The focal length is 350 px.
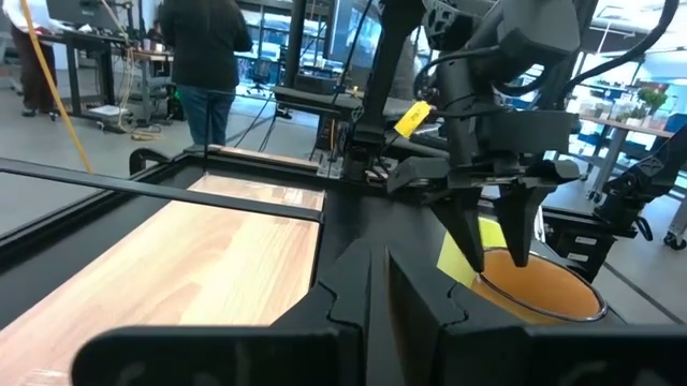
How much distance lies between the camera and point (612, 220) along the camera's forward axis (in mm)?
781

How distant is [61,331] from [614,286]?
117.16 inches

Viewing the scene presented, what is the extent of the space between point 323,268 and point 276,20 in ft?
14.303

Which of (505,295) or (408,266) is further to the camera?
(505,295)

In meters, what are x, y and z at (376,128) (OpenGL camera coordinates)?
(0.061, 0.139, -0.709)

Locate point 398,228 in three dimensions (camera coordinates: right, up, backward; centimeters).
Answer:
(9.2, -5.7, -61.1)

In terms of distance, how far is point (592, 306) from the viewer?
0.297 meters

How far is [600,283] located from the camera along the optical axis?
237.0 cm

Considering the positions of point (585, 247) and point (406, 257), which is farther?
point (585, 247)

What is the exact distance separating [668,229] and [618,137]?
1.067m

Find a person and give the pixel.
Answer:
(204, 54)

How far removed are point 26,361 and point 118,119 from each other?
4179mm

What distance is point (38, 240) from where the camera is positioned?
40.8cm

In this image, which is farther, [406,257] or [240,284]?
[240,284]

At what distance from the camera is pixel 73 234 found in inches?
17.15

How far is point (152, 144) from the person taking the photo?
3502mm

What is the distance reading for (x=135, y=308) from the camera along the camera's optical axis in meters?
0.277

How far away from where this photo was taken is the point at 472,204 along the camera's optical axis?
0.984ft
